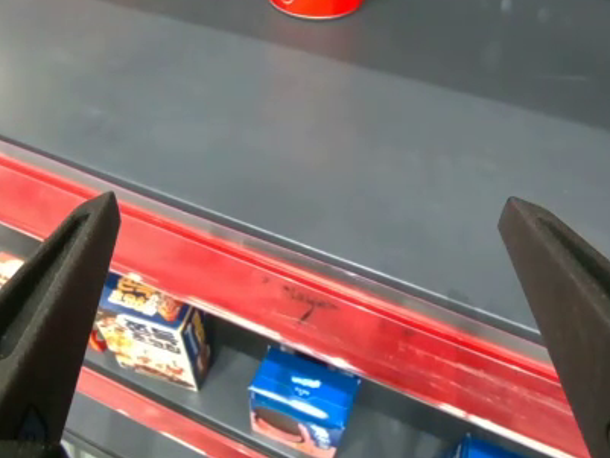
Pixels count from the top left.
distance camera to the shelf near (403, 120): 25.8cm.
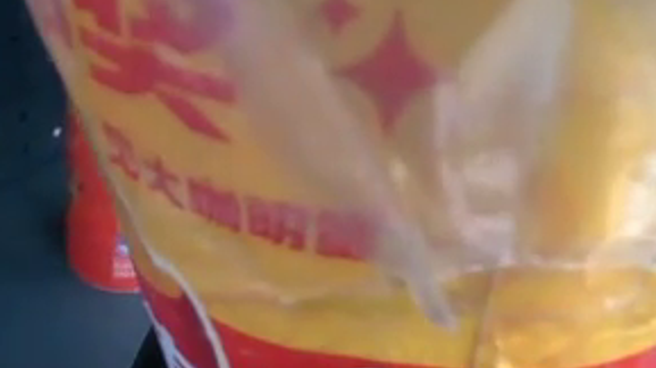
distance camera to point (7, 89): 39.6cm.
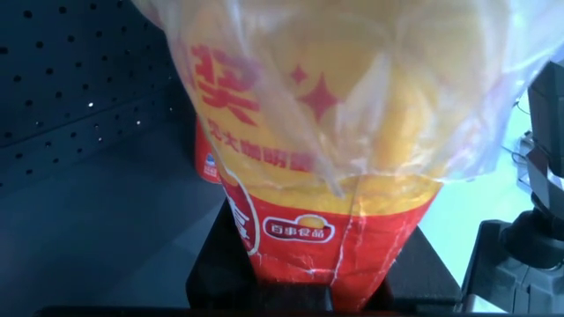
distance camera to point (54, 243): 26.4cm.
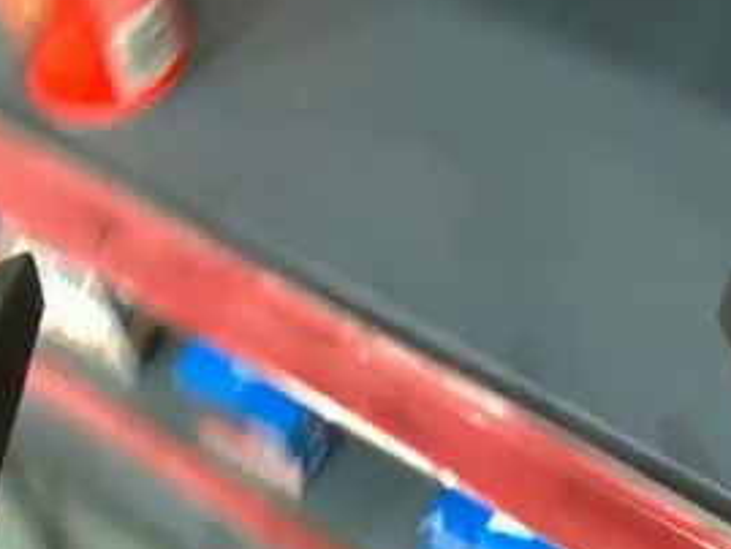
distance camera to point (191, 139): 33.1cm.
